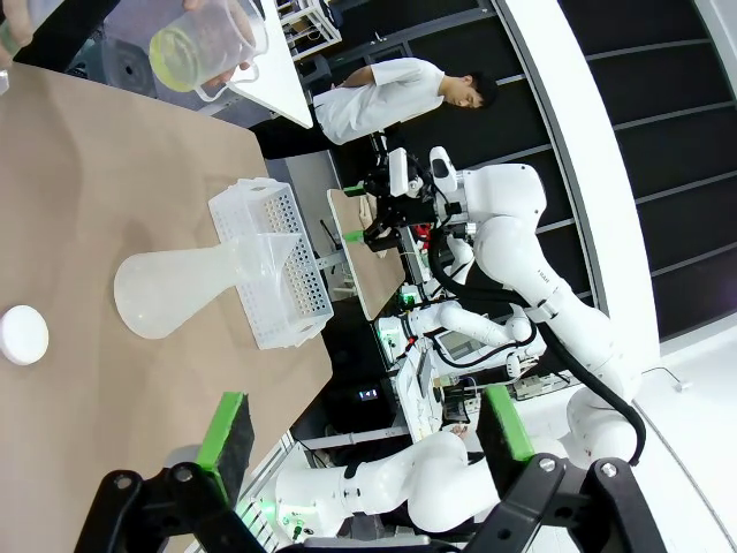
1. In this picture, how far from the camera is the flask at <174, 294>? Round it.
0.4 meters
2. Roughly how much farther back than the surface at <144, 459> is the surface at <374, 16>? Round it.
4.2 meters
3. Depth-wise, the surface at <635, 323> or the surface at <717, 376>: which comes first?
The surface at <717, 376>
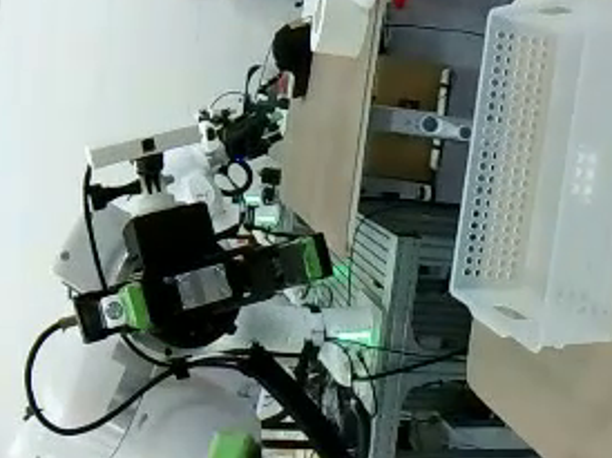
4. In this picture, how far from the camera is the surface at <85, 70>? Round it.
4.4 meters
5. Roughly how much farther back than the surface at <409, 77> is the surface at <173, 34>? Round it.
1.0 meters
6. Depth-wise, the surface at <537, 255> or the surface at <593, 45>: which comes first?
The surface at <593, 45>
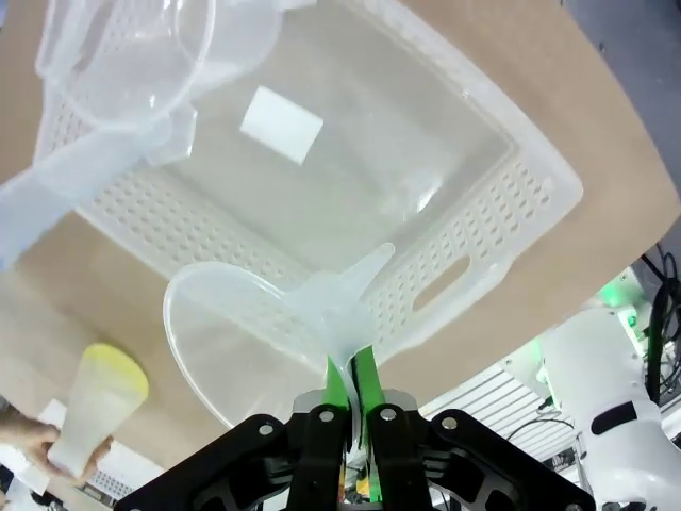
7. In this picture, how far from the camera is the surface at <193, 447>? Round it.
0.5 meters
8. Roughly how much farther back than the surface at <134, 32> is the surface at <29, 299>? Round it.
0.2 meters
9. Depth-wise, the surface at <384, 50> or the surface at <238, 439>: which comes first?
The surface at <238, 439>
